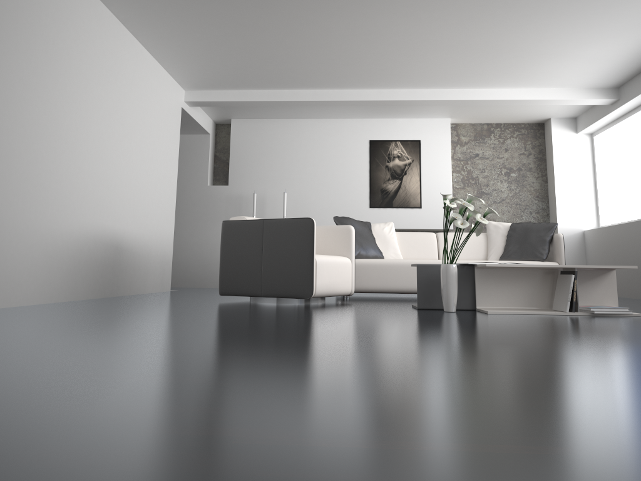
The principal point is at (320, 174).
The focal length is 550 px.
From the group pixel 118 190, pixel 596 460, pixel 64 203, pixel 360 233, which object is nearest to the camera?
pixel 596 460

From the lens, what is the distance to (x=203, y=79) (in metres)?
6.60

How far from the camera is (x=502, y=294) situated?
150 inches

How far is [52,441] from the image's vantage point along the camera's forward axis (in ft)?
2.62

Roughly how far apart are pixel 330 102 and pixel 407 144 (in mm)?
1668

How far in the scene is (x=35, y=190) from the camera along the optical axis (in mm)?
3756

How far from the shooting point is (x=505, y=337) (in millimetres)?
2222

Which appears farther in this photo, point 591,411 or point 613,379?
point 613,379

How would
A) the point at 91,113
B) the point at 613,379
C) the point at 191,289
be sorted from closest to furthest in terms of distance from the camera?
the point at 613,379
the point at 91,113
the point at 191,289

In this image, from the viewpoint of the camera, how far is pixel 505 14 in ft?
15.9

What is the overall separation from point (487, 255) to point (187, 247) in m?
4.29

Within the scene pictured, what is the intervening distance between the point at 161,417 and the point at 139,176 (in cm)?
491

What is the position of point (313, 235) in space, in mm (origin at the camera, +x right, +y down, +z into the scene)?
(-55, 466, 4181)

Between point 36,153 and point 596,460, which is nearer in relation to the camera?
point 596,460

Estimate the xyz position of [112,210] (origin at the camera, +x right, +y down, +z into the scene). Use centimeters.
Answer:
(-187, 32, 495)

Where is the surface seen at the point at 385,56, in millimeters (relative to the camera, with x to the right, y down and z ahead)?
(690, -1246, 5812)

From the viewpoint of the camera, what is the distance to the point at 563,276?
145 inches

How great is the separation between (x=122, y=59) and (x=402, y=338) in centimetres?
409

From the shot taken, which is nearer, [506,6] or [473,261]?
[506,6]

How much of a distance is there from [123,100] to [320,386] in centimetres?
453

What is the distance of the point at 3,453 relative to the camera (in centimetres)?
75

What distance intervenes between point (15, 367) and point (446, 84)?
595 cm

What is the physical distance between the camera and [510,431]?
2.90ft
